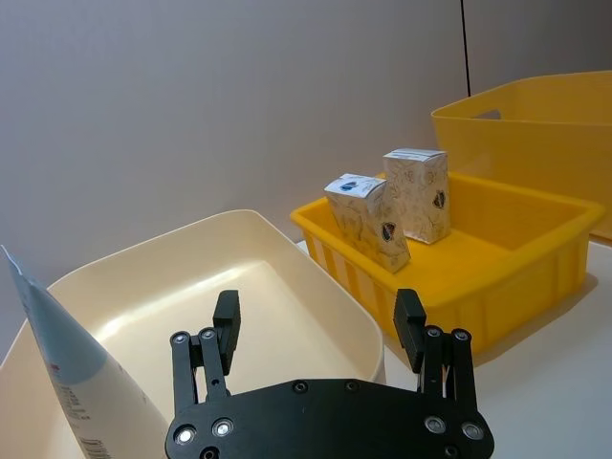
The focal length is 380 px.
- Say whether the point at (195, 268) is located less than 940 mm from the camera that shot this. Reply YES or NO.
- YES
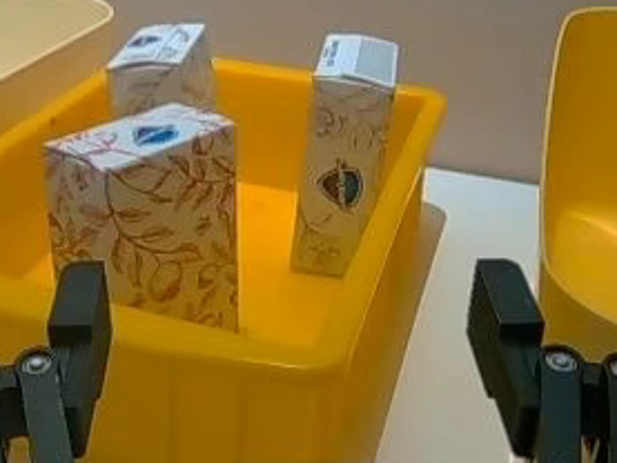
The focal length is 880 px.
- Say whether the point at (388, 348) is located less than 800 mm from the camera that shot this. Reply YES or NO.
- YES
